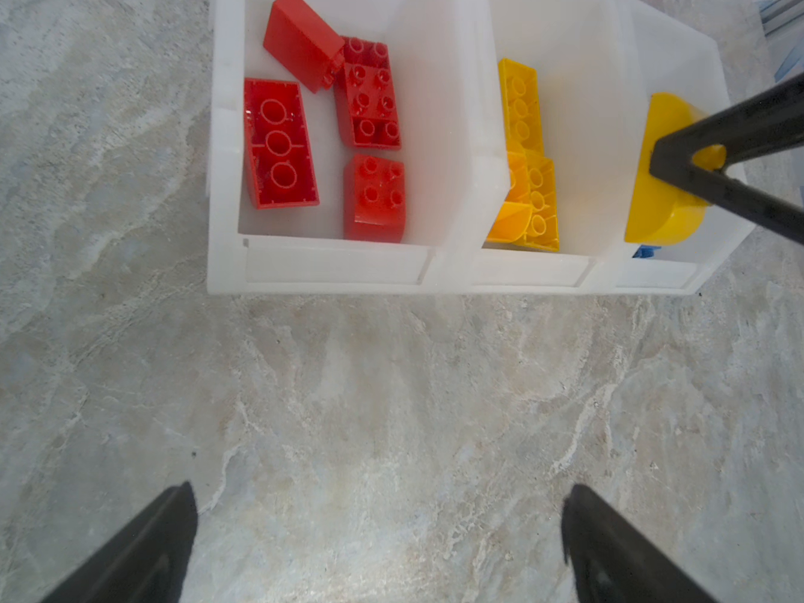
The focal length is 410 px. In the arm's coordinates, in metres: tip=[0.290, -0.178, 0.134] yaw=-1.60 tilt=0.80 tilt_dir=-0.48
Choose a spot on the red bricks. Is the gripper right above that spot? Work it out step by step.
Red bricks: at (281, 143)
Spot straight below the gripper: (273, 440)
Gap right in the picture ~ -0.009 m
Gap up in the picture ~ 0.139 m
Picture right, in the arm's axes = (cos(yaw), sin(yaw)) = (cos(-1.60), sin(-1.60)) = (-0.029, -1.000)
Picture up, in the arm's axes = (-sin(yaw), cos(yaw)) = (1.000, -0.029)
Move = gap right * picture right + gap up * picture up = -0.009 * (-0.029, -1.000) + 0.139 * (1.000, -0.029) = (0.139, 0.005) m
New position = tip + move = (0.290, -0.178) + (0.139, 0.005) = (0.429, -0.173) m
Distance to move = sqrt(0.139**2 + 0.005**2) = 0.139 m
Lined up (within 0.02 m)? 0.139 >= 0.02, so no
